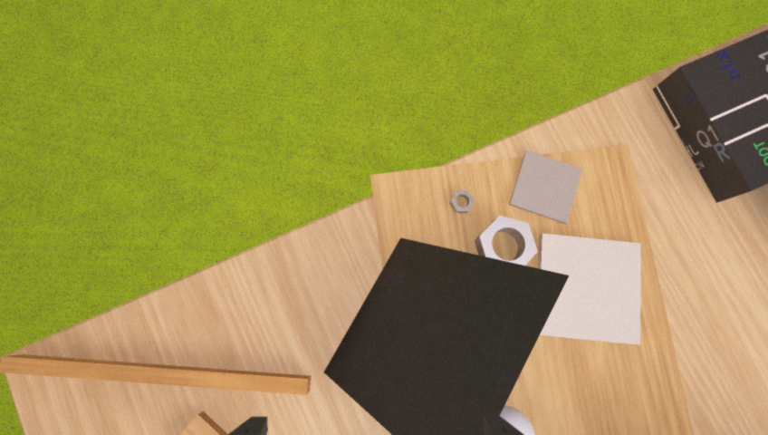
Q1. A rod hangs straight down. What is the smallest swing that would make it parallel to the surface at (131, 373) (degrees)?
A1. 90

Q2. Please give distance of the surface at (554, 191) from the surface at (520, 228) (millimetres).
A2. 49

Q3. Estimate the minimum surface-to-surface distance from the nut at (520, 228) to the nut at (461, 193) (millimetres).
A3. 19

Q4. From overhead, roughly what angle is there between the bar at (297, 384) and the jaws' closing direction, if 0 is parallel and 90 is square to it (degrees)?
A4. 4

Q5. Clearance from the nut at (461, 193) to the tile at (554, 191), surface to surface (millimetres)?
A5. 29

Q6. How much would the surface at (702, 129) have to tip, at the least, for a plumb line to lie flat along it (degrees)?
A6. 0

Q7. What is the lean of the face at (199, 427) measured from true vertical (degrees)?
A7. 90

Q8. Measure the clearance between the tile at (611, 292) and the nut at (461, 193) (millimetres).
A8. 57

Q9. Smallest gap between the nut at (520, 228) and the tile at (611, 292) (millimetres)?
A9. 7

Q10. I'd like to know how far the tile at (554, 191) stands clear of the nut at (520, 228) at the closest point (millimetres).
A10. 14

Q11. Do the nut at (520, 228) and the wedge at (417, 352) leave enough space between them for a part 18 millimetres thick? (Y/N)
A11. N

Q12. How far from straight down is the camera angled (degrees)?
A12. 11

